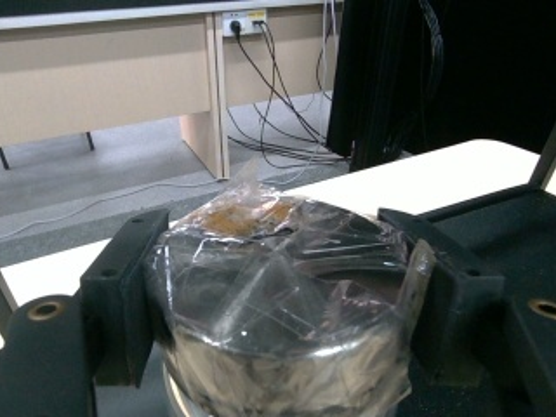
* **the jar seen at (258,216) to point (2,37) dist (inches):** 53.4
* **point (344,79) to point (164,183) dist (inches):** 34.7
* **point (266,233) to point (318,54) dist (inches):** 65.1
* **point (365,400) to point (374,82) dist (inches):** 52.0
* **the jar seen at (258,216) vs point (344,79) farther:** point (344,79)
